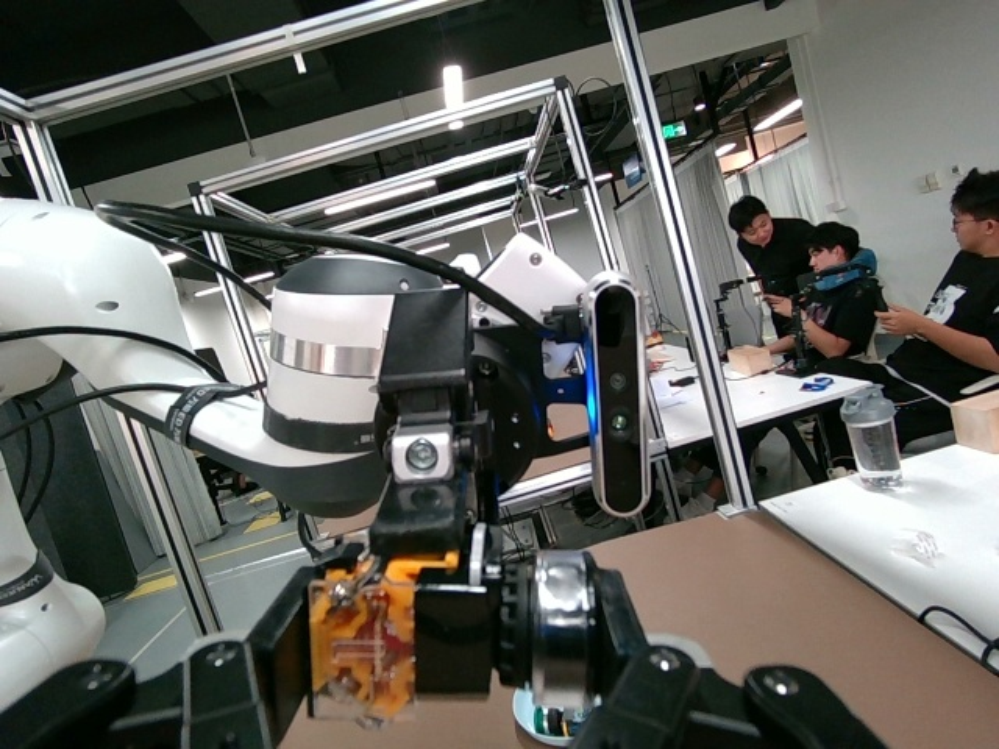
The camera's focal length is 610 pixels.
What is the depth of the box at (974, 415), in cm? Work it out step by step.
Actual size ≈ 11.0 cm
Edges: (974, 397), (974, 448)
Size in pixels = 448 − 397 = 51 px
Depth = focal length × actual size ÷ size in pixels = 610 × 11.0 ÷ 51 = 131.6 cm
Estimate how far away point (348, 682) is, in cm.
12.8
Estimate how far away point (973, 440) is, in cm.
127.4
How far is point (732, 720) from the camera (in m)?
0.102
